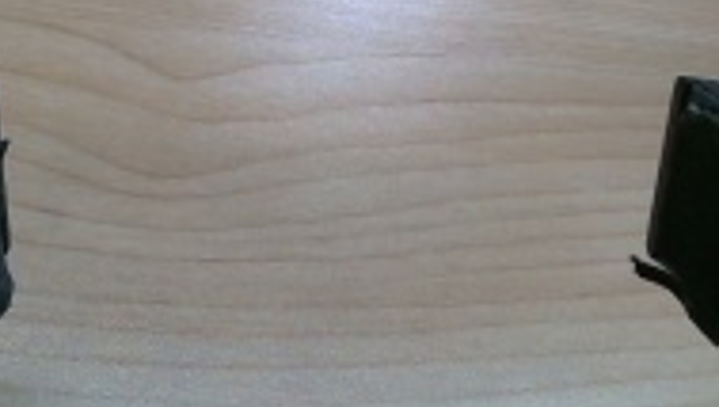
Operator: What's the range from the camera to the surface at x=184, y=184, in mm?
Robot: The surface at x=184, y=184 sits about 178 mm away.
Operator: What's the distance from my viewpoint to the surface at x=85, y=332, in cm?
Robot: The surface at x=85, y=332 sits about 15.2 cm away.
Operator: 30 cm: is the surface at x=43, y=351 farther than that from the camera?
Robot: no
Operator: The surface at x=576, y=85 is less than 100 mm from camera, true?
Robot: no
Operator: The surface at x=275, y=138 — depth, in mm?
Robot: Its depth is about 193 mm.
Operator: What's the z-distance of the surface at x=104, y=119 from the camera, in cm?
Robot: Estimated at 18.2 cm.
